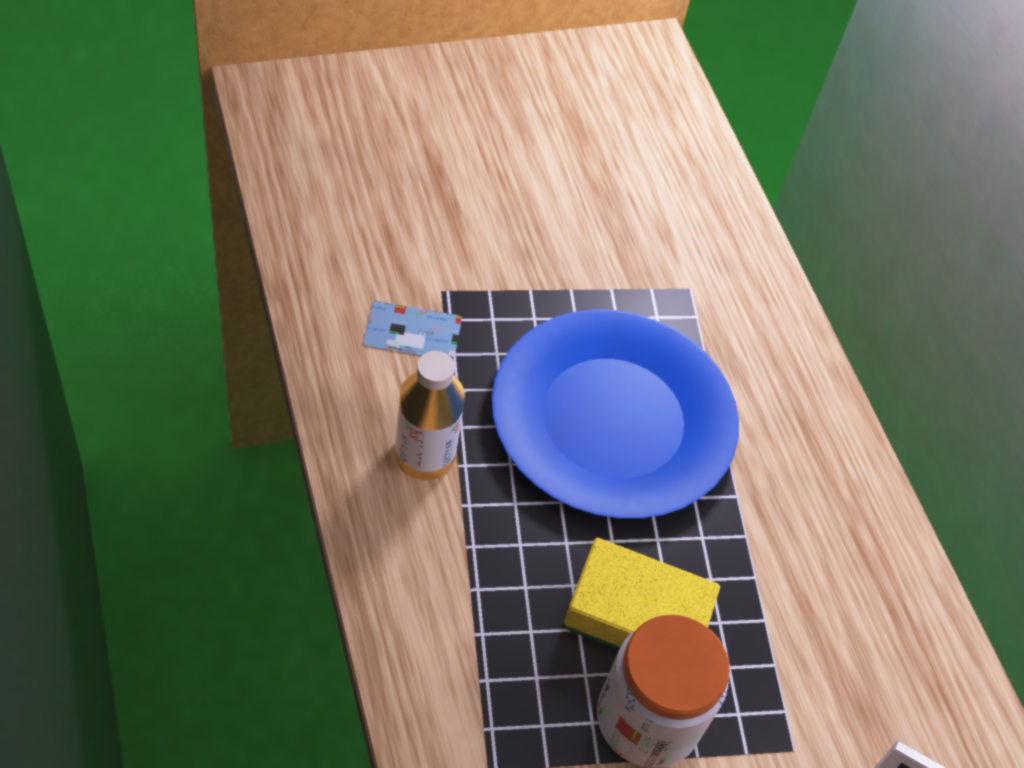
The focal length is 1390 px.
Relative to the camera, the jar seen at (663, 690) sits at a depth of 1.0m.
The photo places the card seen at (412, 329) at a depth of 1.3m.
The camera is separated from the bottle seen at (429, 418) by 1.1m.
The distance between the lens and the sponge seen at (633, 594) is 1.1m.
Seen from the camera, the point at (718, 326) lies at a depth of 1.4m.
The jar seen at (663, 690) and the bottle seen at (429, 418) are 0.3m apart.
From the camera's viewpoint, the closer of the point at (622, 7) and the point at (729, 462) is the point at (729, 462).
